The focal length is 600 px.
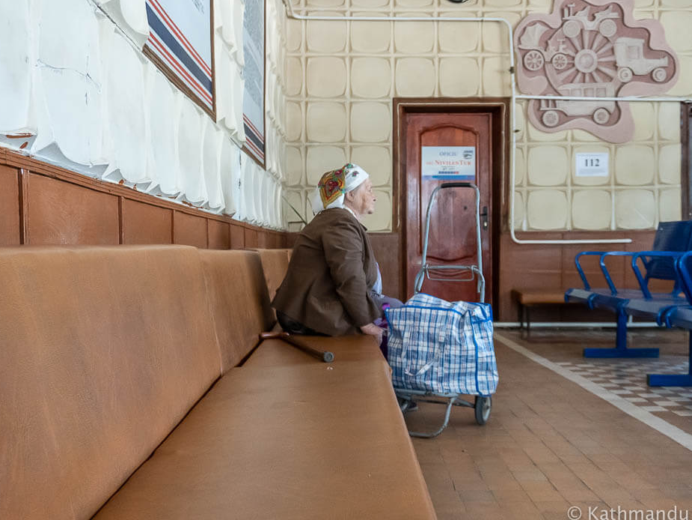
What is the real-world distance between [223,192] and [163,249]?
1832 mm

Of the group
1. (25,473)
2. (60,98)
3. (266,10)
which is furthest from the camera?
(266,10)

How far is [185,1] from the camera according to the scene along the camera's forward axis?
2504 millimetres

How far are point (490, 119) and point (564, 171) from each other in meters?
0.93

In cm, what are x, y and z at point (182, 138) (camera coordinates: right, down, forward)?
(-67, -50, 249)

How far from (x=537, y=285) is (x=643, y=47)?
2647mm

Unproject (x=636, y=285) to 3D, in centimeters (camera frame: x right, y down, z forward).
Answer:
(299, 27, 606)

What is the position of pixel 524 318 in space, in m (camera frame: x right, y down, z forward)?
(1.82, 0.59, 6.03)

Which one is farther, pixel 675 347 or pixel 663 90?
pixel 663 90

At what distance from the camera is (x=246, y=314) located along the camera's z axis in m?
2.45

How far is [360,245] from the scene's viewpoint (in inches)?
106

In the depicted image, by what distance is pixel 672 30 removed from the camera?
19.7ft

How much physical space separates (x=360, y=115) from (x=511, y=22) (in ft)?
5.92

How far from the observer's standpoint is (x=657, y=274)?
469cm

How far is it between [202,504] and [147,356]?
0.38m

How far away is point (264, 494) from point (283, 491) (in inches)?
1.2

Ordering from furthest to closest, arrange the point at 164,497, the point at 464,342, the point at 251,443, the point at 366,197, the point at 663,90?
the point at 663,90 > the point at 366,197 > the point at 464,342 > the point at 251,443 > the point at 164,497

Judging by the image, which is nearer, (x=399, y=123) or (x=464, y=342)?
(x=464, y=342)

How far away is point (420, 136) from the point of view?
6.28 metres

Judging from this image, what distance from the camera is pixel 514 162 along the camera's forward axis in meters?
6.04

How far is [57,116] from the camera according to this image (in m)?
1.46

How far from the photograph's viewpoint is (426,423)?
2.76 m

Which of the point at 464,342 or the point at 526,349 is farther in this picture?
the point at 526,349
